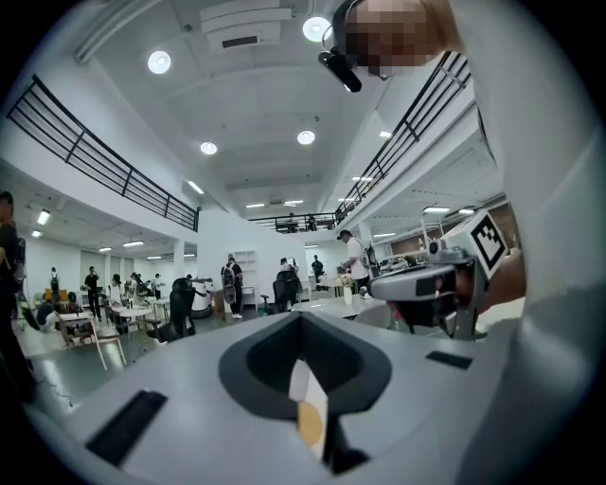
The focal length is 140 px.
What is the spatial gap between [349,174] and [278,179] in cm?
375.5

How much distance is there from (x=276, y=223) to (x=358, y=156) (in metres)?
4.903

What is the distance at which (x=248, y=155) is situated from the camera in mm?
5309

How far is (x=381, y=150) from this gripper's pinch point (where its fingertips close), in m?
4.102

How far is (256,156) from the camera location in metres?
5.451

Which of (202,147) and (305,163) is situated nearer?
(202,147)

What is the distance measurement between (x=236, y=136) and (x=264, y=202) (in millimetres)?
4956

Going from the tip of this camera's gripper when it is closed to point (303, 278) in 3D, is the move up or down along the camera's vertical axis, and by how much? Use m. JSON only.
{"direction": "down", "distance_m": 1.166}

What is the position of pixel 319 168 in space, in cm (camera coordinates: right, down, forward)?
(86.9, -370.6, 663.2)

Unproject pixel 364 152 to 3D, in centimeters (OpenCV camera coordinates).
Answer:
(269.3, -393.5, 533.2)

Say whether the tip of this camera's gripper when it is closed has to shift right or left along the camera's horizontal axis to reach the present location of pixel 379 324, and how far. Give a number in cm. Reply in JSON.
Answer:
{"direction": "right", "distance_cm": 63.3}

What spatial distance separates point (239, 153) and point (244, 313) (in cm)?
593.2

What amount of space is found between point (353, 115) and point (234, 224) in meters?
5.315

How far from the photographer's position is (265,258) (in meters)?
4.576

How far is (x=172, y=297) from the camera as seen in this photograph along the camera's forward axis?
4.043 ft

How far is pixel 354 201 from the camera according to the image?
516.6 cm

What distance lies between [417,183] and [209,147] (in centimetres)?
550.0

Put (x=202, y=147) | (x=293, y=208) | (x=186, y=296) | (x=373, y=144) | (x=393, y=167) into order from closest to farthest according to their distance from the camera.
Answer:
(x=186, y=296) → (x=393, y=167) → (x=202, y=147) → (x=373, y=144) → (x=293, y=208)

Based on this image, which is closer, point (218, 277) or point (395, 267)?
point (395, 267)

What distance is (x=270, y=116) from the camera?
12.340 ft

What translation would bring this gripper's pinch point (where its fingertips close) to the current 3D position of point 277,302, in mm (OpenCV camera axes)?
(-408, 945, 2131)

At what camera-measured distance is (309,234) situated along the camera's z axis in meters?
6.426

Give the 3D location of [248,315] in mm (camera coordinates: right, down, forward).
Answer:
(-1394, 1920, 3359)

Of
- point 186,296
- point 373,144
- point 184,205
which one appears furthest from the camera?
point 373,144

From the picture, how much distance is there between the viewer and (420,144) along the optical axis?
1.639 m

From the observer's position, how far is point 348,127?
149.53 inches
